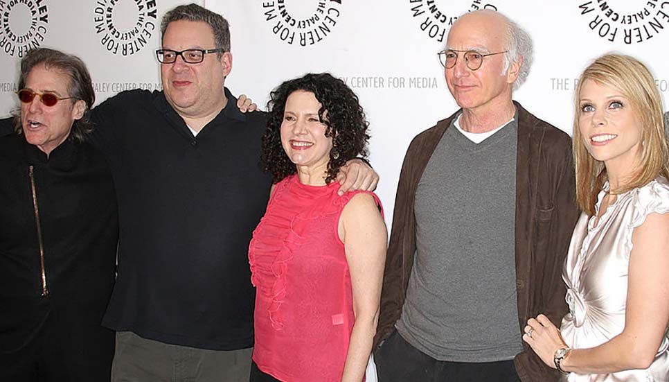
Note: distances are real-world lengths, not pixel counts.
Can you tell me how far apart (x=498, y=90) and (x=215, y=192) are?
1.01 m

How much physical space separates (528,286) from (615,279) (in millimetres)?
348

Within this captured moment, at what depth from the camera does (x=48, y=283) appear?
2396mm

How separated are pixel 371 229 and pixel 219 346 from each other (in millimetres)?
744

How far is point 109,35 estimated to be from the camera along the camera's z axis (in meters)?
3.39

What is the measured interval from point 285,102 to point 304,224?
433mm

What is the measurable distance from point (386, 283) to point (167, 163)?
0.88m

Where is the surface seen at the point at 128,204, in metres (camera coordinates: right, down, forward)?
(-0.75, 0.05, 2.43)

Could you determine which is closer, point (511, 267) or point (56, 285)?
point (511, 267)

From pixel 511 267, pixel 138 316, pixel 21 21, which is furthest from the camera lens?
pixel 21 21

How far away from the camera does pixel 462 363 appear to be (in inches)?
78.1

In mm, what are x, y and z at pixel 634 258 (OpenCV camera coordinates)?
(699, 158, 1559)

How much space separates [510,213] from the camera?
6.53 feet

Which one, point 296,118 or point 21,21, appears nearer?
point 296,118

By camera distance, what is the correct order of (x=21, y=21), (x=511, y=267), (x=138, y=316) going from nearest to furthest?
(x=511, y=267)
(x=138, y=316)
(x=21, y=21)

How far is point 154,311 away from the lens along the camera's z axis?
2342 millimetres

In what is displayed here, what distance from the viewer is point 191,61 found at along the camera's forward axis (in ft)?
8.05

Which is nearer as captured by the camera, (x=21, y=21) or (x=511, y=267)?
(x=511, y=267)

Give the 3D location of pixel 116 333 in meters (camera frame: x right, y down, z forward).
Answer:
(-0.80, 0.52, 2.45)

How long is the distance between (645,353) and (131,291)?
5.45ft

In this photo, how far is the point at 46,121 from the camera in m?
2.41

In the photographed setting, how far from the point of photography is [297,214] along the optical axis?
211 cm

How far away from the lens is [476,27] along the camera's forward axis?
2.08 m
